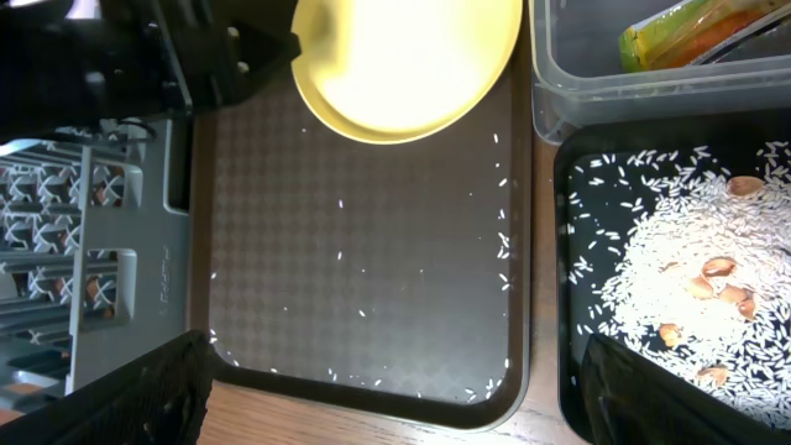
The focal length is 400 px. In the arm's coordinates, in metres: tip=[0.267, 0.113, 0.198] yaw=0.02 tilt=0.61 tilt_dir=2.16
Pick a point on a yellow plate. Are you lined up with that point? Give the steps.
Yellow plate: at (402, 61)
Spot straight below the gripper: (494, 289)
Gap right in the image ≈ -0.066 m
Gap up in the image ≈ 0.176 m
Image right, in the arm's axes = (cos(yaw), sin(yaw)) = (cos(0.02), sin(0.02)) = (1.000, 0.020)
Image up, in the arm's axes = (-sin(yaw), cos(yaw)) = (-0.020, 1.000)
Move = gap right · image right + gap up · image up = -0.066 · (1.000, 0.020) + 0.176 · (-0.020, 1.000) = (-0.070, 0.175) m
Goal = tip + move = (0.267, 0.113) + (-0.070, 0.175) = (0.197, 0.288) m
Distance to move = √((-0.070)² + 0.175²) = 0.188 m
Lined up (within 0.02 m)? 0.188 ≥ 0.02, so no
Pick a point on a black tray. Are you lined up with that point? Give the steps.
Black tray: at (435, 335)
Spot straight below the gripper: (494, 289)
Gap right in the image ≈ -0.043 m
Gap up in the image ≈ -0.035 m
Image right, in the arm's axes = (cos(yaw), sin(yaw)) = (cos(0.02), sin(0.02)) = (1.000, 0.020)
Image up, in the arm's axes = (-sin(yaw), cos(yaw)) = (-0.020, 1.000)
Move = gap right · image right + gap up · image up = -0.043 · (1.000, 0.020) + (-0.035) · (-0.020, 1.000) = (-0.042, -0.036) m
Goal = tip + move = (0.267, 0.113) + (-0.042, -0.036) = (0.225, 0.077) m
Distance to move = √((-0.042)² + (-0.036)²) = 0.055 m
Lined up (within 0.02 m)? 0.055 ≥ 0.02, so no
